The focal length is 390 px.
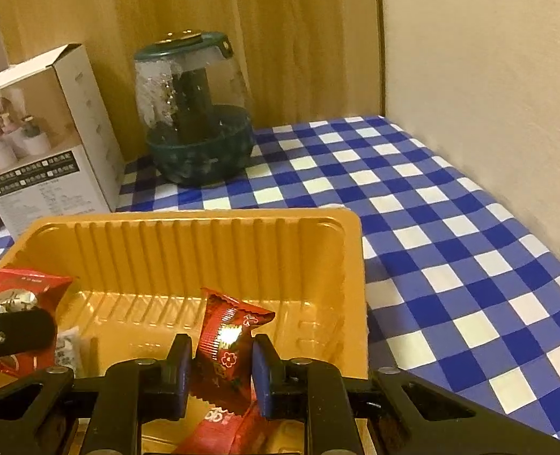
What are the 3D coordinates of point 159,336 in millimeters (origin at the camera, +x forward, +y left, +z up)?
(282, 89, -81)

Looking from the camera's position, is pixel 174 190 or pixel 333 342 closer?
pixel 333 342

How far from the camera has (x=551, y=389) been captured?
0.208 meters

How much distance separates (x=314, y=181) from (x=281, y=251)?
0.177m

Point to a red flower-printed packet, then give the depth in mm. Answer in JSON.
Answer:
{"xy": [224, 349], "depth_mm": 134}

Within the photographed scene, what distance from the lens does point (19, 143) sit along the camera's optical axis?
34.1cm

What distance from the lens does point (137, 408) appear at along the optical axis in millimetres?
69

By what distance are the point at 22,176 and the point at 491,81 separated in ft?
1.639

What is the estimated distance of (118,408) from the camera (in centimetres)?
6.7

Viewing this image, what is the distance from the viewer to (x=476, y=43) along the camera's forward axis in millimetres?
353

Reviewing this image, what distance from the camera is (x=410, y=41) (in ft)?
1.548

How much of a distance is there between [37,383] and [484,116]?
0.440m

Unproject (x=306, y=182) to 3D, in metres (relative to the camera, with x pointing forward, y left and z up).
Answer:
(0.443, -0.030, 0.050)

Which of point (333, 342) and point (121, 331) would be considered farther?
point (121, 331)

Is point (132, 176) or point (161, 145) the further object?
point (132, 176)

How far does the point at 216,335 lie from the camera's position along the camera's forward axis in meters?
0.138

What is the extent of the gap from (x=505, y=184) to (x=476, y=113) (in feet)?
0.271

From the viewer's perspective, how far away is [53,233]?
307 millimetres

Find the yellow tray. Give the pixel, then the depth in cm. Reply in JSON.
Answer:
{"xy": [350, 263], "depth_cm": 23.2}
